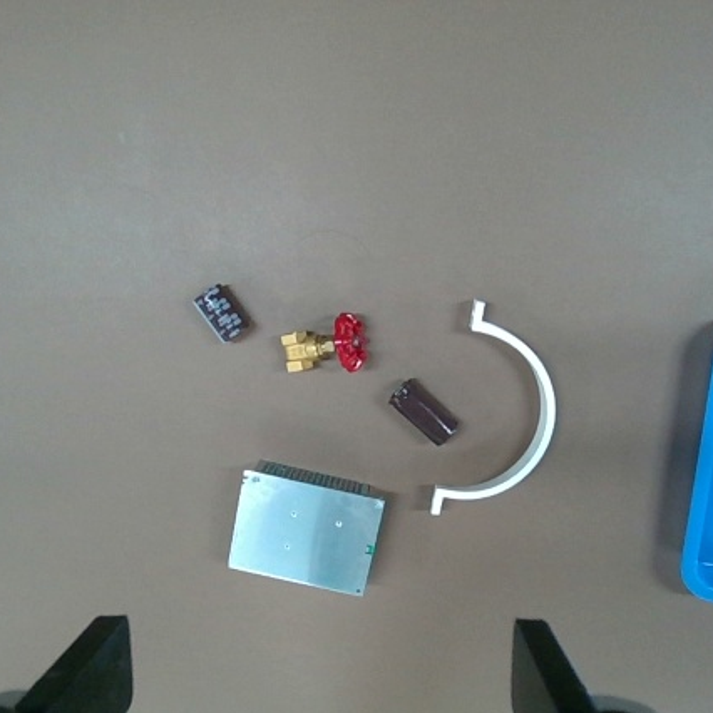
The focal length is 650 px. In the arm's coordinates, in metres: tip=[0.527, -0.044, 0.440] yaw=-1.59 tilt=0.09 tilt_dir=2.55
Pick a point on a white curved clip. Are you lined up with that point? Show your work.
White curved clip: at (499, 484)
Spot straight below the gripper: (374, 397)
Offset right in the picture: about 0.113 m
Offset up in the picture: about -0.078 m
Picture right, in the arm's axes = (cos(yaw), sin(yaw)) = (cos(-1.59), sin(-1.59)) = (-0.019, -1.000)
Picture up, in the arm's axes = (-sin(yaw), cos(yaw)) = (1.000, -0.019)
Move = offset right * picture right + offset up * picture up = 0.113 * (-0.019, -1.000) + (-0.078) * (1.000, -0.019) = (-0.080, -0.112) m
Target = tip + move = (0.527, -0.044) + (-0.080, -0.112) = (0.447, -0.156) m
Distance to move = sqrt((-0.080)^2 + (-0.112)^2) = 0.138 m
Lined up (within 0.02 m)? 0.138 >= 0.02, so no
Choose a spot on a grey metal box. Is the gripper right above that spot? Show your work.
Grey metal box: at (307, 526)
Spot straight below the gripper: (374, 397)
Offset right in the picture: about -0.063 m
Offset up in the picture: about -0.113 m
Picture right, in the arm's axes = (cos(yaw), sin(yaw)) = (cos(-1.59), sin(-1.59)) = (-0.019, -1.000)
Picture up, in the arm's axes = (-sin(yaw), cos(yaw)) = (1.000, -0.019)
Move = offset right * picture right + offset up * picture up = -0.063 * (-0.019, -1.000) + (-0.113) * (1.000, -0.019) = (-0.112, 0.065) m
Target = tip + move = (0.527, -0.044) + (-0.112, 0.065) = (0.415, 0.021) m
Distance to move = sqrt((-0.112)^2 + 0.065^2) = 0.129 m
Lined up (within 0.02 m)? 0.129 >= 0.02, so no
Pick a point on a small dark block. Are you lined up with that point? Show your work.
Small dark block: at (410, 400)
Spot straight below the gripper: (374, 397)
Offset right in the picture: about 0.033 m
Offset up in the picture: about 0.001 m
Picture right, in the arm's axes = (cos(yaw), sin(yaw)) = (cos(-1.59), sin(-1.59)) = (-0.019, -1.000)
Picture up, in the arm's axes = (-sin(yaw), cos(yaw)) = (1.000, -0.019)
Move = offset right * picture right + offset up * picture up = 0.033 * (-0.019, -1.000) + 0.001 * (1.000, -0.019) = (0.000, -0.033) m
Target = tip + move = (0.527, -0.044) + (0.000, -0.033) = (0.527, -0.077) m
Distance to move = sqrt(0.000^2 + (-0.033)^2) = 0.033 m
Lined up (within 0.02 m)? 0.033 >= 0.02, so no
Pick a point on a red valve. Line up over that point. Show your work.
Red valve: at (350, 338)
Spot straight below the gripper: (374, 397)
Offset right in the picture: about -0.018 m
Offset up in the picture: about 0.057 m
Picture right, in the arm's axes = (cos(yaw), sin(yaw)) = (cos(-1.59), sin(-1.59)) = (-0.019, -1.000)
Picture up, in the arm's axes = (-sin(yaw), cos(yaw)) = (1.000, -0.019)
Move = offset right * picture right + offset up * picture up = -0.018 * (-0.019, -1.000) + 0.057 * (1.000, -0.019) = (0.057, 0.017) m
Target = tip + move = (0.527, -0.044) + (0.057, 0.017) = (0.584, -0.027) m
Distance to move = sqrt(0.057^2 + 0.017^2) = 0.059 m
Lined up already (within 0.02 m)? 0.059 >= 0.02, so no
